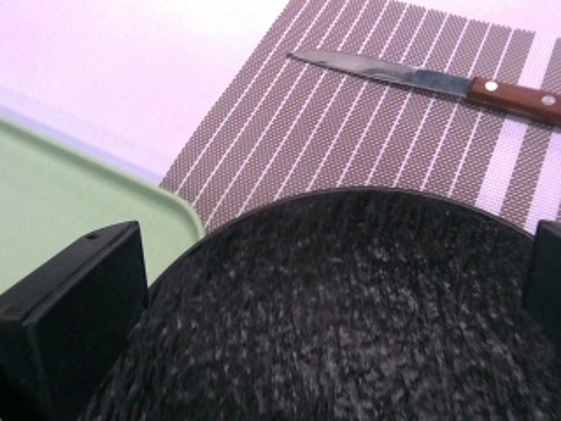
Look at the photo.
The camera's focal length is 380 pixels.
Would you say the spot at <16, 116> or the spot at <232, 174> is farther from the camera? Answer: spot at <16, 116>
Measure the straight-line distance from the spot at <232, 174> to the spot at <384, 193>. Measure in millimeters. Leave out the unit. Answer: 83
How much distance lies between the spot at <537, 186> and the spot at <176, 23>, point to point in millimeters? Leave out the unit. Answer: 243
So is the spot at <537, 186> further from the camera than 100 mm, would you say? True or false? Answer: True
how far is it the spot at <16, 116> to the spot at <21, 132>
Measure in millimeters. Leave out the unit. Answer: 25
